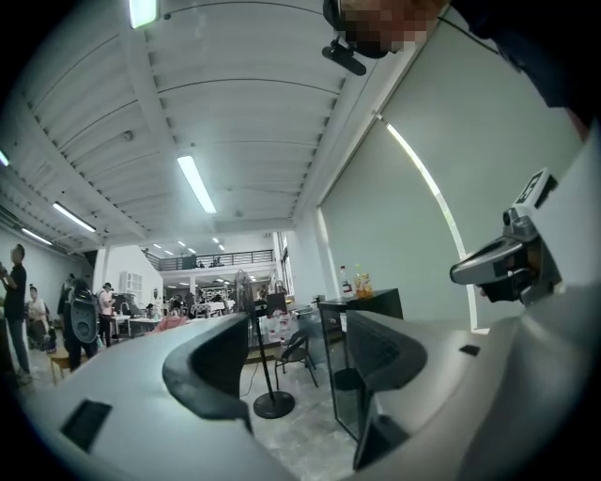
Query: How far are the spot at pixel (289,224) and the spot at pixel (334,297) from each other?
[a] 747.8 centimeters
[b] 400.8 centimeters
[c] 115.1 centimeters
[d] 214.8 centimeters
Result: d
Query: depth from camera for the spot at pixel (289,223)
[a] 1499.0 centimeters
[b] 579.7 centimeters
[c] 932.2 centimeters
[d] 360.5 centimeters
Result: d
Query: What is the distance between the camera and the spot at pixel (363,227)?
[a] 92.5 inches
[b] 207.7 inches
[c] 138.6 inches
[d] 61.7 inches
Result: d
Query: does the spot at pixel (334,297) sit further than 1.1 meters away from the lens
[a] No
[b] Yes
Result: b
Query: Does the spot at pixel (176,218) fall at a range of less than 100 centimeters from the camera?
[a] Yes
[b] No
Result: b
